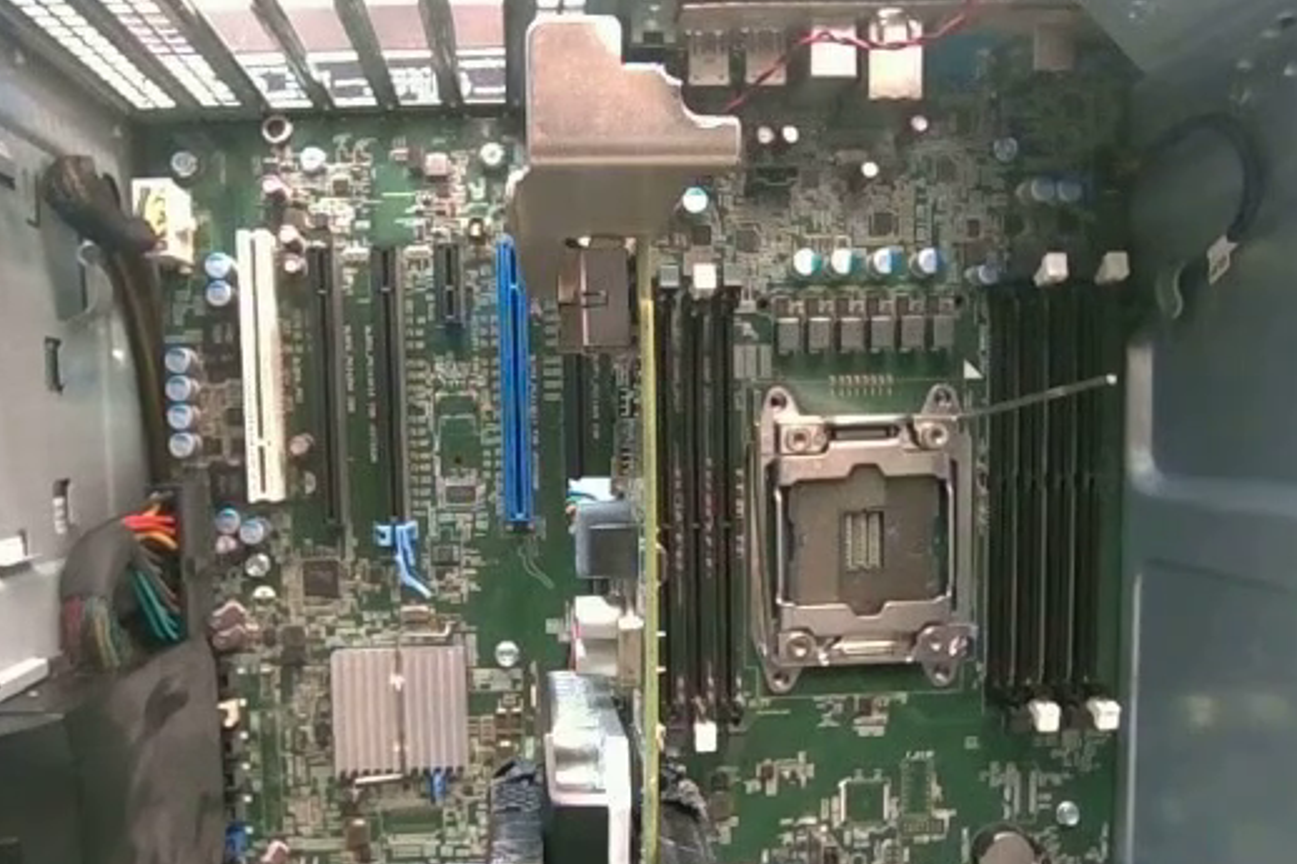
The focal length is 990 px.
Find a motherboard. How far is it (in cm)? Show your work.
Location: (409, 426)
Edge pixels: (205, 470), (1117, 479)
Size in pixels = sqrt((1117 - 205)^2 + (479 - 470)^2) = 912 px
Actual size: about 30.7 cm
Depth = focal length * actual size / size in pixels = 990 * 30.7 / 912 = 33.3 cm
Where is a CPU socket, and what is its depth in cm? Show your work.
Location: (860, 497)
Edge pixels: (860, 417), (865, 665)
Size in pixels = sqrt((865 - 860)^2 + (665 - 417)^2) = 248 px
Actual size: about 8.4 cm
Depth = focal length * actual size / size in pixels = 990 * 8.4 / 248 = 33.5 cm
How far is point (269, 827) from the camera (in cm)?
33.7
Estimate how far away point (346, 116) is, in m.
0.320
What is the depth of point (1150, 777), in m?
0.326
